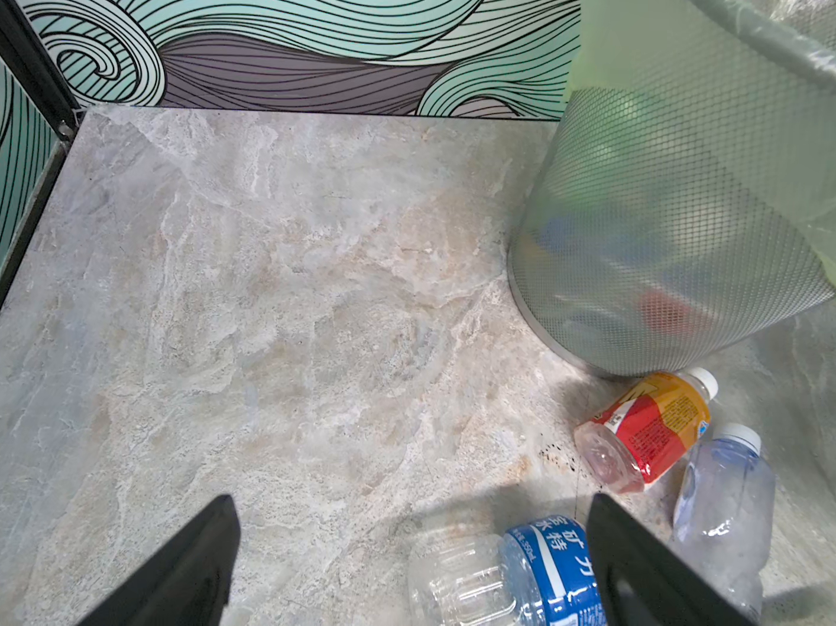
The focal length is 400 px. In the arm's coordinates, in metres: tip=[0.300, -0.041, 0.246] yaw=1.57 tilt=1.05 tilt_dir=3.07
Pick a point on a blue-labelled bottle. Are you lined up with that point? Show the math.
Blue-labelled bottle: at (530, 567)
Spot straight below the gripper: (375, 539)
Gap right in the image ≈ 0.103 m
Gap up in the image ≈ -0.017 m
Image right, in the arm's axes = (cos(yaw), sin(yaw)) = (cos(1.57), sin(1.57)) = (0.001, 1.000)
Image up, in the arm's axes = (-sin(yaw), cos(yaw)) = (-1.000, 0.001)
Move = gap right × image right + gap up × image up = 0.103 × (0.001, 1.000) + (-0.017) × (-1.000, 0.001) = (0.017, 0.103) m
Target = tip + move = (0.300, -0.041) + (0.017, 0.103) = (0.317, 0.062) m
Length of the move = √(0.017² + 0.103²) = 0.104 m
Lined up (within 0.02 m)? 0.104 ≥ 0.02, so no
